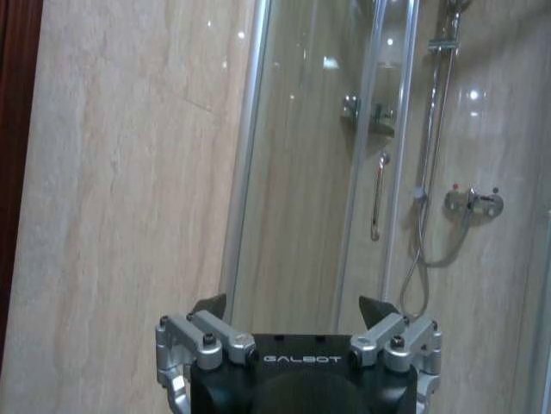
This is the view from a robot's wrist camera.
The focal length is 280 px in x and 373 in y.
The depth at the spot at (391, 72) is 68.0 centimetres.
The depth at the spot at (334, 16) is 75.2 centimetres.
The depth at the spot at (530, 313) is 106.8 centimetres.
The depth at the spot at (40, 260) is 54.4 centimetres.
The depth at the spot at (447, 147) is 128.3 centimetres.
The depth at the spot at (469, 377) is 115.3 centimetres.
The range from the camera to the spot at (170, 52) is 69.9 centimetres.
The estimated distance from the spot at (447, 147) to the spot at (530, 313) is 58.0 centimetres.
